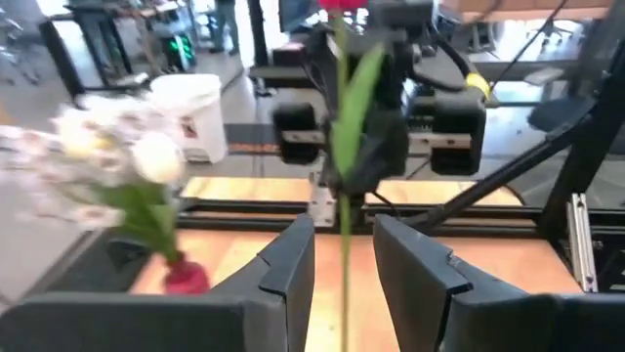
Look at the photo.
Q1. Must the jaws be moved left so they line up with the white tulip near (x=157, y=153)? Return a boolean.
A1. true

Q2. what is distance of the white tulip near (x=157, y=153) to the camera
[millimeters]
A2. 283

